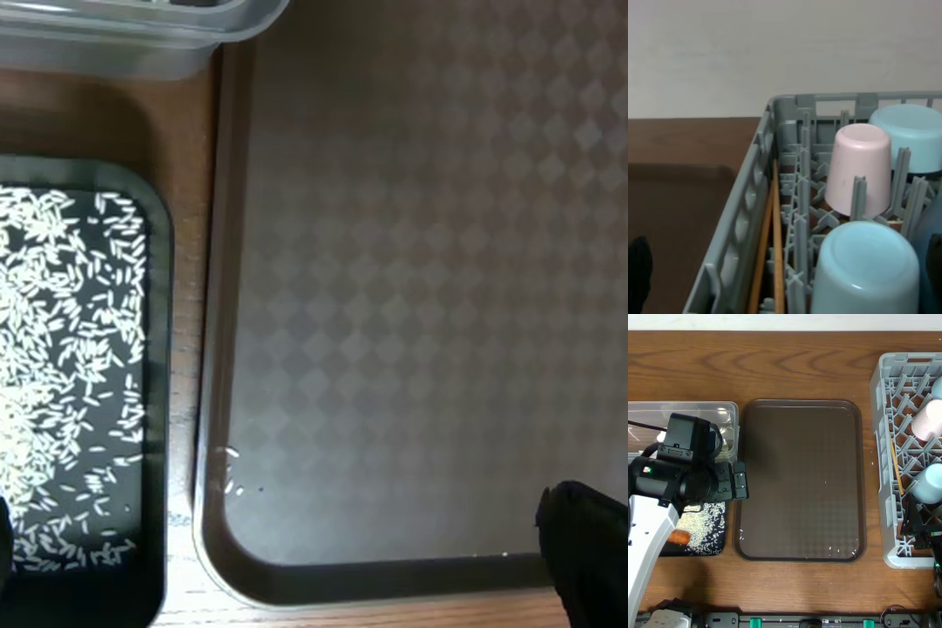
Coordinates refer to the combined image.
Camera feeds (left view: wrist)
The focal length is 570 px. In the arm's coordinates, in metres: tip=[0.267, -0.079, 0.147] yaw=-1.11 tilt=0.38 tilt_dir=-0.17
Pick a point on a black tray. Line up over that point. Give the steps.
Black tray: at (152, 402)
Where the gripper would land: (186, 338)
Gap right in the image ≈ -0.016 m
Gap up in the image ≈ -0.027 m
Image right, in the arm's axes = (cos(yaw), sin(yaw)) = (cos(-1.11), sin(-1.11)) = (0.445, -0.896)
Image up, in the arm's axes = (-sin(yaw), cos(yaw)) = (0.896, 0.445)
Move = gap right × image right + gap up × image up = -0.016 × (0.445, -0.896) + (-0.027) × (0.896, 0.445) = (-0.031, 0.002) m
Goal = tip + move = (0.267, -0.079) + (-0.031, 0.002) = (0.236, -0.077) m
Distance to move = √((-0.031)² + 0.002²) = 0.031 m
Already lined up (within 0.02 m)? 0.031 ≥ 0.02, so no
